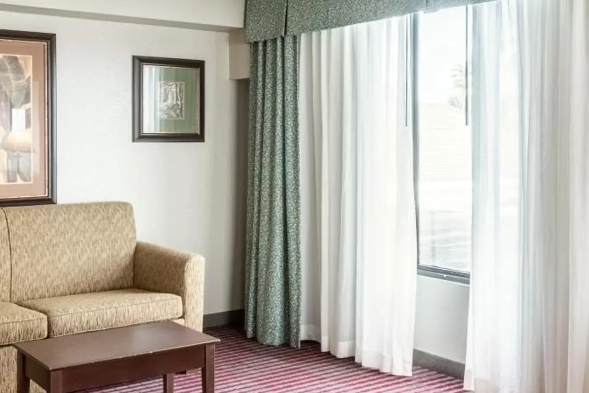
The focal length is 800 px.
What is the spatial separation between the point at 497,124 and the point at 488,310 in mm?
920

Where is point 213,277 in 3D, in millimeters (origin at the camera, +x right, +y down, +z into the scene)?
(-578, 570, 5566)

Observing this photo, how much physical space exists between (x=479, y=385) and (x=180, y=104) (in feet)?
8.48

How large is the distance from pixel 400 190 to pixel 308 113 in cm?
89

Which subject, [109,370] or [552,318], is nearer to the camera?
[109,370]

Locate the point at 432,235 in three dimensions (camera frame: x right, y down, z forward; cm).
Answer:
(77, 22, 467)

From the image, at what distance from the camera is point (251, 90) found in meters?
5.40

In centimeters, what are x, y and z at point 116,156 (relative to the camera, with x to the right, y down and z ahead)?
(-114, -26, 500)

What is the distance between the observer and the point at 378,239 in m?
4.70

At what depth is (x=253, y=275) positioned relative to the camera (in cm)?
532

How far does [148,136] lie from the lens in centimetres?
514

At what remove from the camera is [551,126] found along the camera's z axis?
3801 mm

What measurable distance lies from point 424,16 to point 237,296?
233cm

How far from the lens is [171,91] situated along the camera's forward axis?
5.27 m

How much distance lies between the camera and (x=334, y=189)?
16.4 ft

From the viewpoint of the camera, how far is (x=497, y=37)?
4.01 meters

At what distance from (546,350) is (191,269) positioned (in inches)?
72.2

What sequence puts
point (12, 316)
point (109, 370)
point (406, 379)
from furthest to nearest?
point (406, 379) → point (12, 316) → point (109, 370)

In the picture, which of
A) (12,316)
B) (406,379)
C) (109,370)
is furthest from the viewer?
(406,379)

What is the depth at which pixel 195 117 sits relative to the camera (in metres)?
5.40

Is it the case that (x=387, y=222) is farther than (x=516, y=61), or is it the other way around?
(x=387, y=222)

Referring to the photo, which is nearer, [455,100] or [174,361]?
[174,361]

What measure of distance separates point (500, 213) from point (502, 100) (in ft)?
1.80
